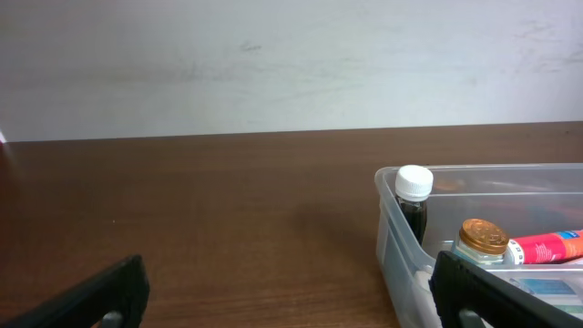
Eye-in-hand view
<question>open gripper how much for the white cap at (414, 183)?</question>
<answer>29 mm</answer>
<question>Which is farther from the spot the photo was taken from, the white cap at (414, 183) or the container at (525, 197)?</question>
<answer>the container</answer>
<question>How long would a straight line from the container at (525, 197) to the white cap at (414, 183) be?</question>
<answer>155 mm</answer>
